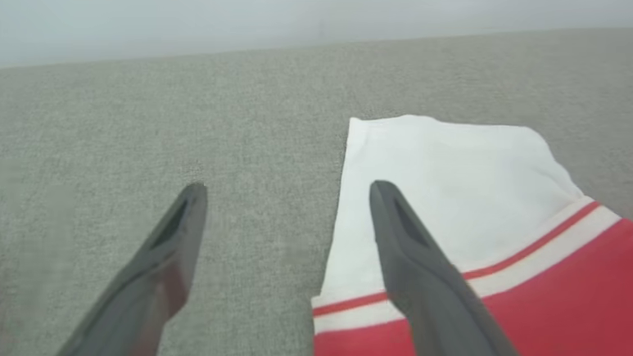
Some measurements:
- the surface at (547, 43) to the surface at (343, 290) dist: 302mm
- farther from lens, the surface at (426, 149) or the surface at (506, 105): the surface at (506, 105)
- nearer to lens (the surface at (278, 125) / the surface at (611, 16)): the surface at (278, 125)
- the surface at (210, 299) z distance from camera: 173mm
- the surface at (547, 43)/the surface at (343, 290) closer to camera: the surface at (343, 290)
